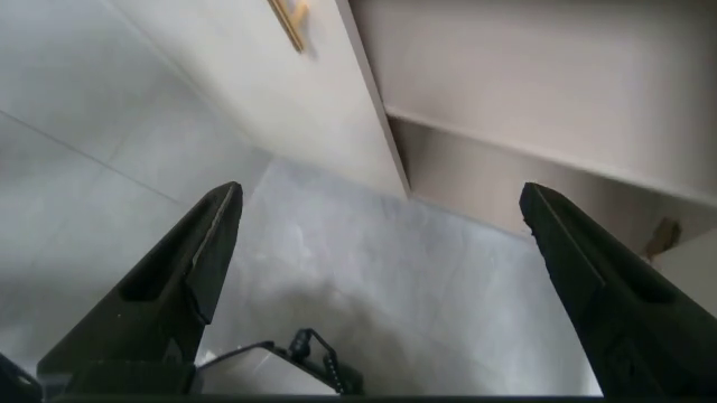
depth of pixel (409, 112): 48cm.
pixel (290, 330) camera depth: 78cm.
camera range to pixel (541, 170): 62cm.
